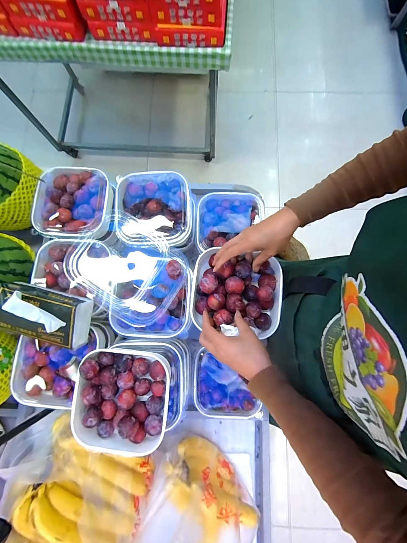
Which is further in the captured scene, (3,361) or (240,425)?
(240,425)

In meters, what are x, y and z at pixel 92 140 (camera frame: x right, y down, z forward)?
(-0.762, -0.900, 1.653)

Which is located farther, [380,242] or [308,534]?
[308,534]

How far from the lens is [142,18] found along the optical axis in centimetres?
74.5

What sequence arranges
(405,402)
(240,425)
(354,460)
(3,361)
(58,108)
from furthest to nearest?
1. (58,108)
2. (240,425)
3. (3,361)
4. (354,460)
5. (405,402)

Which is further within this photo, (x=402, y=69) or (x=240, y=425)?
(x=402, y=69)

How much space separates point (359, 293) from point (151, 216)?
1.448 feet

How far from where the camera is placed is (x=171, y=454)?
564 mm

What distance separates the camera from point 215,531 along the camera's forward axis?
51.4 centimetres

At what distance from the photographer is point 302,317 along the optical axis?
361 millimetres

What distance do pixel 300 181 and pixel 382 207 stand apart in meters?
1.36

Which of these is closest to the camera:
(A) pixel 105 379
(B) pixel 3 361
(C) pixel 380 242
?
(C) pixel 380 242

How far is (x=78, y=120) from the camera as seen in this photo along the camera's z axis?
1615 millimetres

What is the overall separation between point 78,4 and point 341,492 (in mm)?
1260

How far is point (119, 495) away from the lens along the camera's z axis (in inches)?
20.65

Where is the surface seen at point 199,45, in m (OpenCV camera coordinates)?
(-0.015, -0.753, 0.805)

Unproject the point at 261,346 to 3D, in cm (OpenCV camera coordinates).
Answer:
(8.6, 11.2, 35.9)

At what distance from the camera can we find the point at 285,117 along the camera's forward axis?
1.42 metres

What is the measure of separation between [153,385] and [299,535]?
4.241ft

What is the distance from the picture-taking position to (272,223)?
38.8 centimetres

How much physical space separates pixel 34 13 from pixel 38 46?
0.08m

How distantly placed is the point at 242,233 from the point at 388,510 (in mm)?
360

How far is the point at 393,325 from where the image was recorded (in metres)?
0.18
